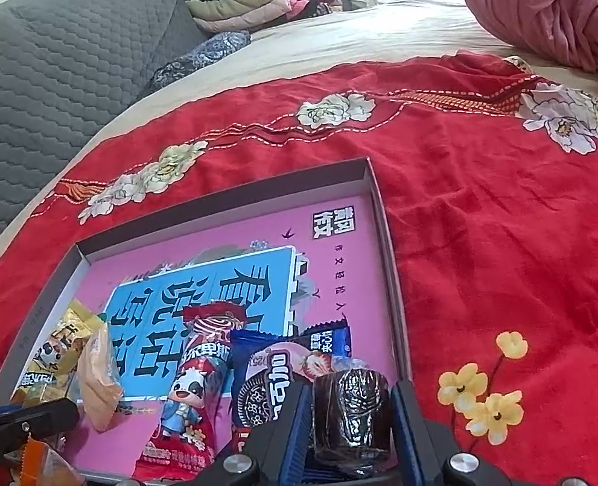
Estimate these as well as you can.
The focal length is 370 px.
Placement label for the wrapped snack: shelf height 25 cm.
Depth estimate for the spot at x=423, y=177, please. approximately 27 centimeters
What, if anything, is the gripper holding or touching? The gripper is holding a dark brown item in a clear wrapper.
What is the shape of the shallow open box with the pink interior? Rectangular
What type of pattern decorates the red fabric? Floral
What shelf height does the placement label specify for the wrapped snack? The label specifies a shelf height of 25 cm.
